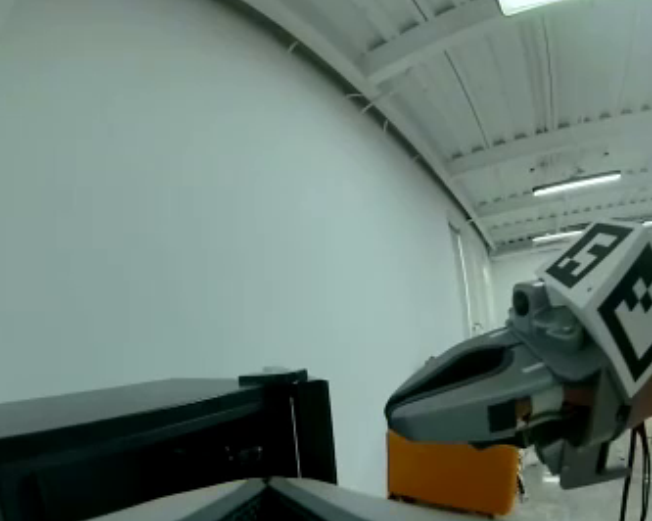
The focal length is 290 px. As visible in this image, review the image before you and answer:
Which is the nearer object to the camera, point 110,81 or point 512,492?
point 110,81

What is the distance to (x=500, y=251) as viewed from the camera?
6.08 m

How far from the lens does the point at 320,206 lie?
140.3 cm

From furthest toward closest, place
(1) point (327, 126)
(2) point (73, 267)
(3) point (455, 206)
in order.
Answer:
(3) point (455, 206) → (1) point (327, 126) → (2) point (73, 267)

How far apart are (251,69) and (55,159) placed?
1.03 metres

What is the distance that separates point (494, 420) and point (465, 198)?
14.157 ft

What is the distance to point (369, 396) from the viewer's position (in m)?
1.38

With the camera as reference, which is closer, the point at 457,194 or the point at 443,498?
the point at 443,498

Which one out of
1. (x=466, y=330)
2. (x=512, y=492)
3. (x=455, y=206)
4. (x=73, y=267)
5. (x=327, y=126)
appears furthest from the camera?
(x=455, y=206)

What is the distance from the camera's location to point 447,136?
2919mm

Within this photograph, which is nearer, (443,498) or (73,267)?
(73,267)

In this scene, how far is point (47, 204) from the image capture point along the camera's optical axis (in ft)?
1.61

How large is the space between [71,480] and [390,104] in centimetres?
260.7

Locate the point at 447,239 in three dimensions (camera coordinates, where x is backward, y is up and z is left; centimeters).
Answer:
(-321.5, 24.4, -127.6)

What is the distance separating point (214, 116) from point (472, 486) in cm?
193.1

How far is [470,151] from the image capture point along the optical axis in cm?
319.4

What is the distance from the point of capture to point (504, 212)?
14.504 feet

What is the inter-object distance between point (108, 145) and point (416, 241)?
2146 millimetres

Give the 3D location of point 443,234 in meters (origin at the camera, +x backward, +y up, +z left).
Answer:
(-3.133, 0.295, -1.200)

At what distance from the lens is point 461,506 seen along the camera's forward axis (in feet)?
3.69

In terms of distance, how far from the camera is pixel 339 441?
111.6 cm

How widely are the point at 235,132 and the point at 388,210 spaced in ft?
4.08

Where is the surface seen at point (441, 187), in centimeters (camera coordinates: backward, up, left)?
(-357.5, 87.6, -134.4)
